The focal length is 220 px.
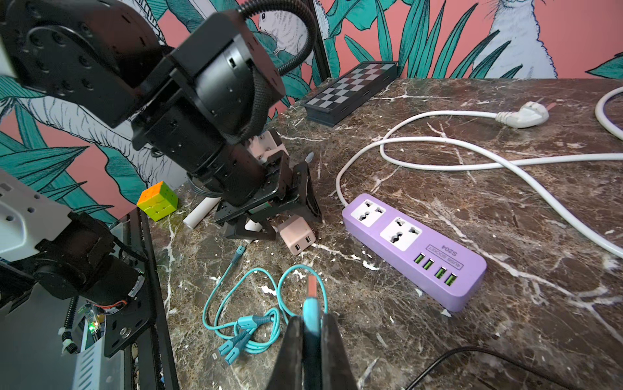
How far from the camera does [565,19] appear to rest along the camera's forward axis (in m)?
0.363

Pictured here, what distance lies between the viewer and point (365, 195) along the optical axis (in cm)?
30.7

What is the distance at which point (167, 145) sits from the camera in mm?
183

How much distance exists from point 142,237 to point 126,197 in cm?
17.3

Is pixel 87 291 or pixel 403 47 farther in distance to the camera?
pixel 403 47

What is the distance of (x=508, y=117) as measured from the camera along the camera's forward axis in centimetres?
33.3

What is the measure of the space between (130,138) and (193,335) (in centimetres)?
50.4

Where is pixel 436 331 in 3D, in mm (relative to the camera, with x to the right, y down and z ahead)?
(120, 115, 205)

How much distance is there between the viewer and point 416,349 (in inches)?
7.91

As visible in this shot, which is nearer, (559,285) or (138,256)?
(559,285)

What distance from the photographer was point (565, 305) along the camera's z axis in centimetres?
18.7

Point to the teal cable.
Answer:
[250,322]

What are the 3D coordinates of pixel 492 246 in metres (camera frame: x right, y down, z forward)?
(0.201, 0.046, 0.237)

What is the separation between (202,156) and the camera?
0.643 ft

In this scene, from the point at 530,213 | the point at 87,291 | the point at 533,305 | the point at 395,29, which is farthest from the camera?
the point at 395,29

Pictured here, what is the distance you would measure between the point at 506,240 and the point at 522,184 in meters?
0.087

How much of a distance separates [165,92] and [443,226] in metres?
0.316

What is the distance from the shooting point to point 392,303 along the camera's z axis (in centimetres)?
23.4
